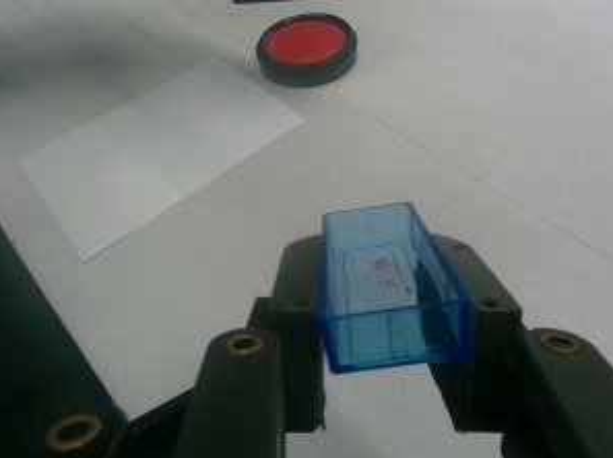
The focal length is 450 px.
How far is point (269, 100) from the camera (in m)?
0.291
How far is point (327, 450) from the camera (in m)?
0.169
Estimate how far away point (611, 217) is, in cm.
21.8
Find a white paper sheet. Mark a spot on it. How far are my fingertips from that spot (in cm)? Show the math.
Where the fingertips would meet: at (369, 273), depth: about 11.2 cm
White paper sheet: at (141, 157), depth: about 26.9 cm
Forward = object depth - fingertip depth = 26.9 - 11.2 = 15.7 cm
Right of the fingertips: about -12.4 cm
Down from the fingertips: about -6.0 cm
Straight-line distance = sqrt(forward^2 + right^2 + down^2) = sqrt(15.7^2 + (-12.4)^2 + (-6.0)^2) = 20.9 cm
